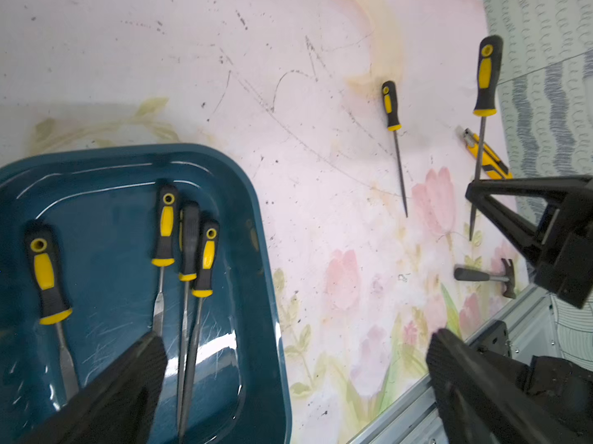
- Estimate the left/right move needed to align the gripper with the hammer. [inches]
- 10.5 inches right
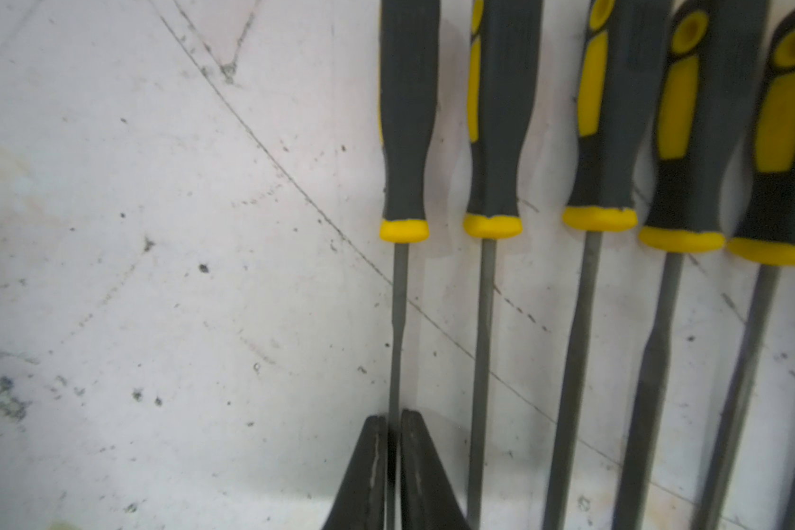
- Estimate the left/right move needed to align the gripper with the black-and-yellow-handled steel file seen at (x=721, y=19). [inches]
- 3.1 inches right
